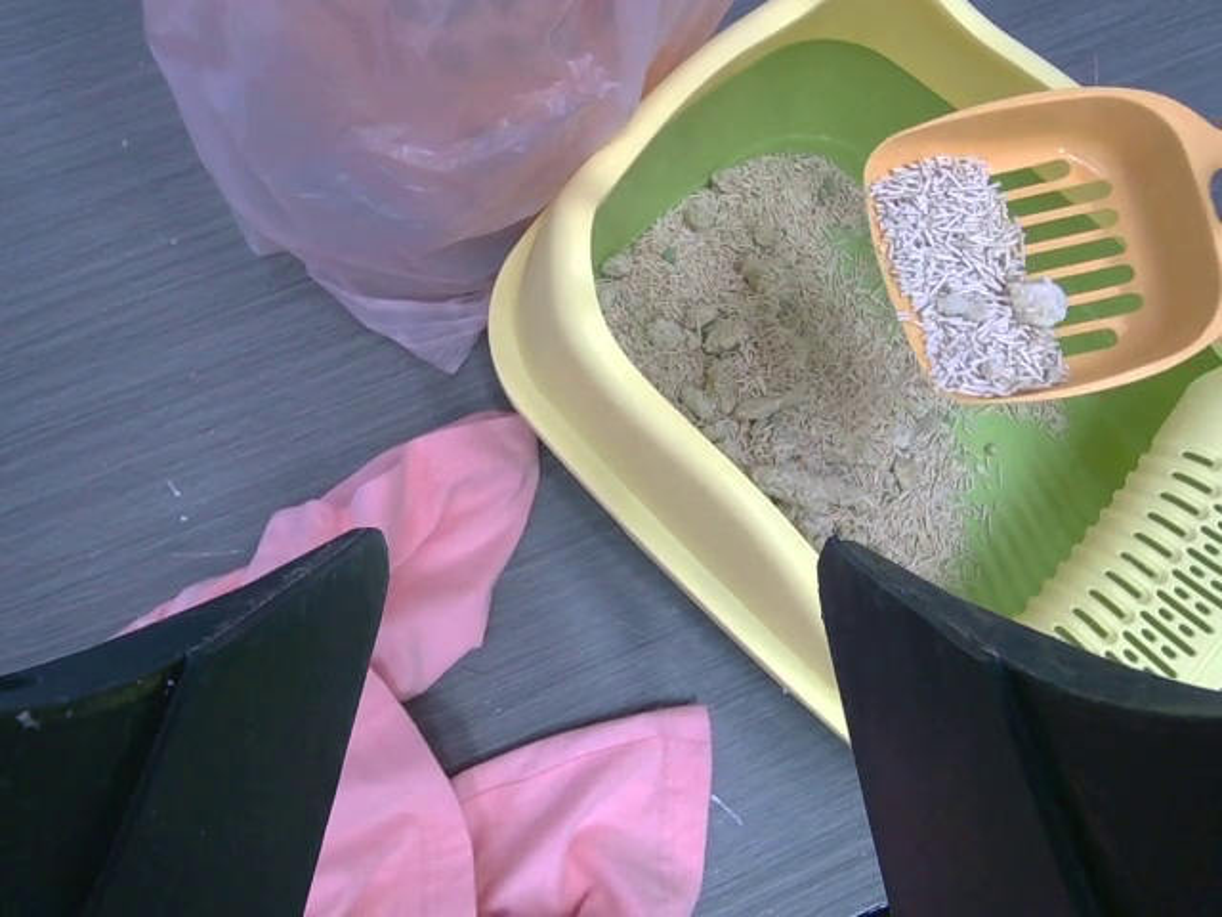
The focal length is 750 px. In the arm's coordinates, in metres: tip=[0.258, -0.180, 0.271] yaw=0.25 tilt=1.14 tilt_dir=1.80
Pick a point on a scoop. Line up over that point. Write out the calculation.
Scoop: at (1104, 172)
Spot straight below the gripper: (576, 614)
Error right in the picture ≈ 0.181 m
Error up in the picture ≈ 0.146 m
Picture right, in the arm's axes = (cos(yaw), sin(yaw)) = (cos(0.25), sin(0.25)) = (0.969, 0.247)
Picture up, in the arm's axes = (-sin(yaw), cos(yaw)) = (-0.247, 0.969)
Move = error right × picture right + error up × picture up = 0.181 × (0.969, 0.247) + 0.146 × (-0.247, 0.969) = (0.139, 0.186) m
Target = tip + move = (0.258, -0.180) + (0.139, 0.186) = (0.397, 0.006) m
Distance to move = √(0.139² + 0.186²) = 0.232 m
Already lined up (within 0.02 m)? 0.232 ≥ 0.02, so no
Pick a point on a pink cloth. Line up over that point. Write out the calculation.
Pink cloth: at (583, 822)
Spot straight below the gripper: (576, 614)
Error right in the picture ≈ 0.005 m
Error up in the picture ≈ -0.100 m
Picture right, in the arm's axes = (cos(yaw), sin(yaw)) = (cos(0.25), sin(0.25)) = (0.969, 0.247)
Picture up, in the arm's axes = (-sin(yaw), cos(yaw)) = (-0.247, 0.969)
Move = error right × picture right + error up × picture up = 0.005 × (0.969, 0.247) + (-0.100) × (-0.247, 0.969) = (0.030, -0.096) m
Target = tip + move = (0.258, -0.180) + (0.030, -0.096) = (0.288, -0.276) m
Distance to move = √(0.030² + (-0.096)²) = 0.101 m
Already lined up (within 0.02 m)? 0.101 ≥ 0.02, so no
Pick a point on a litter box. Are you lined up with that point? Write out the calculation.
Litter box: at (821, 77)
Spot straight below the gripper: (576, 614)
Error right in the picture ≈ 0.123 m
Error up in the picture ≈ 0.278 m
Picture right, in the arm's axes = (cos(yaw), sin(yaw)) = (cos(0.25), sin(0.25)) = (0.969, 0.247)
Picture up, in the arm's axes = (-sin(yaw), cos(yaw)) = (-0.247, 0.969)
Move = error right × picture right + error up × picture up = 0.123 × (0.969, 0.247) + 0.278 × (-0.247, 0.969) = (0.051, 0.300) m
Target = tip + move = (0.258, -0.180) + (0.051, 0.300) = (0.309, 0.120) m
Distance to move = √(0.051² + 0.300²) = 0.304 m
Lined up (within 0.02 m)? 0.304 ≥ 0.02, so no
